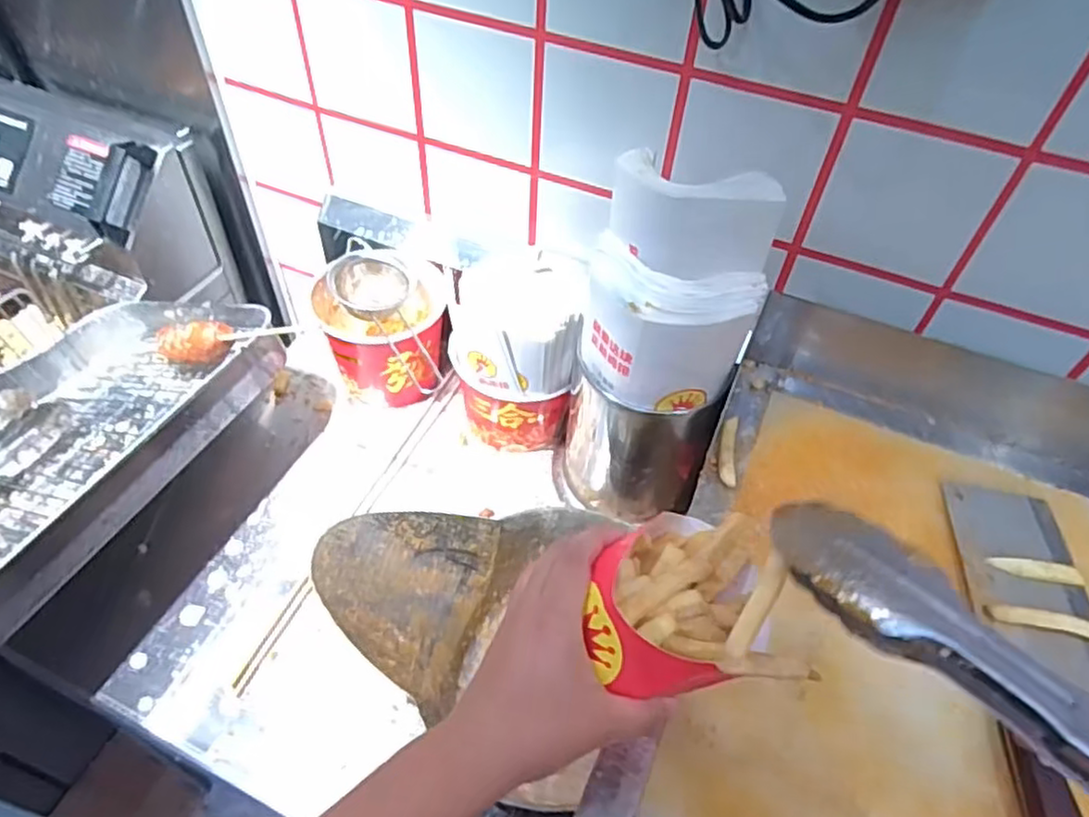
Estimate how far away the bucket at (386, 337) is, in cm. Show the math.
Edges: (386, 249), (386, 407)
Real span: about 16.1 cm
Span in the image = 407 - 249 = 158 px
Focal length: about 700 px
Depth = focal length * real span / span in the image = 700 * 16.1 / 158 = 71.3 cm
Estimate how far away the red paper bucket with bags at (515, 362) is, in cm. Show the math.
Edges: (523, 250), (504, 450)
Real span: about 19.0 cm
Span in the image = sqrt((523 - 504)^2 + (450 - 250)^2) = 201 px
Depth = focal length * real span / span in the image = 700 * 19.0 / 201 = 66.2 cm
